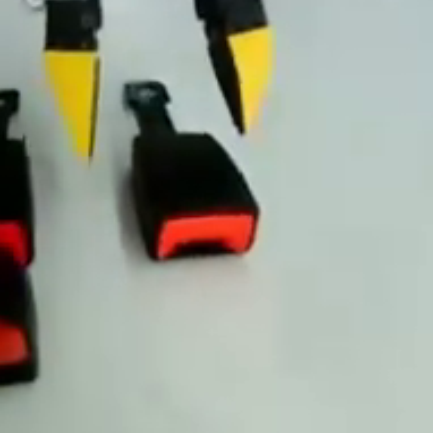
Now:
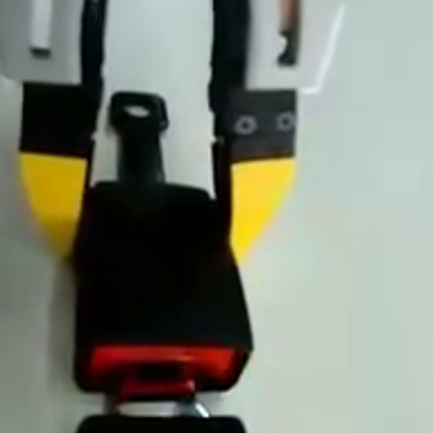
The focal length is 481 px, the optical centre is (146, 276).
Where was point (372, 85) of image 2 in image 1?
[322, 64]
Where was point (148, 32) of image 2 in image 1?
[142, 39]
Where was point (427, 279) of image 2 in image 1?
[376, 189]
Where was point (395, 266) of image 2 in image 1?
[350, 181]
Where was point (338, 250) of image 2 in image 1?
[306, 172]
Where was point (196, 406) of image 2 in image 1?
[224, 256]
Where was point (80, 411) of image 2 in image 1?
[145, 273]
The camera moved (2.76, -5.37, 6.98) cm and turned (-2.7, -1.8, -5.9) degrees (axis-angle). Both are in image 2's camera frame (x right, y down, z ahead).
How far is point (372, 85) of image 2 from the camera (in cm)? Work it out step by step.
In image 1: (322, 64)
Lens distortion: too large to triangulate
Depth by eye: about 29.4 cm
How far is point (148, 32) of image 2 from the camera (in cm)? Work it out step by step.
In image 1: (142, 39)
Lens distortion: too large to triangulate
Depth by eye: about 28.5 cm
